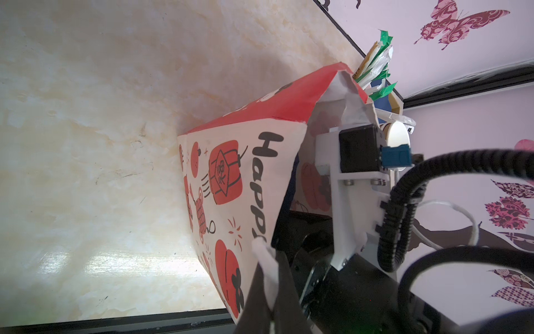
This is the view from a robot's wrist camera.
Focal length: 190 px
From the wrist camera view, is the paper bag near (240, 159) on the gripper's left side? yes
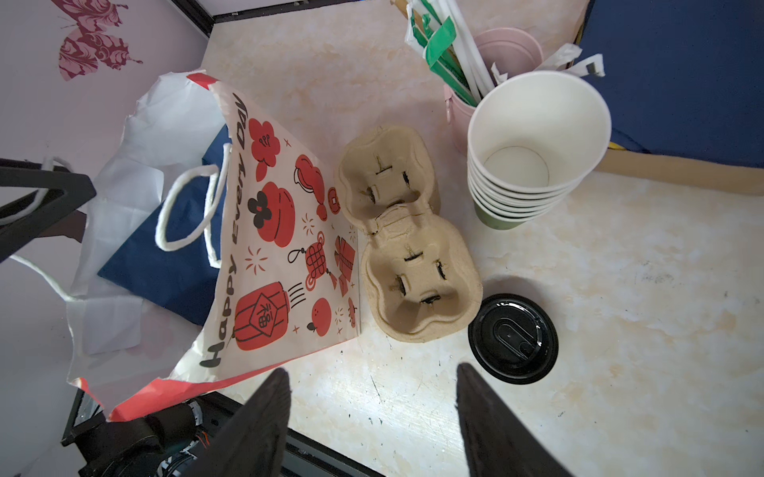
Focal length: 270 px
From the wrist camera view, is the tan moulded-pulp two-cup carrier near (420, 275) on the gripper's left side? no
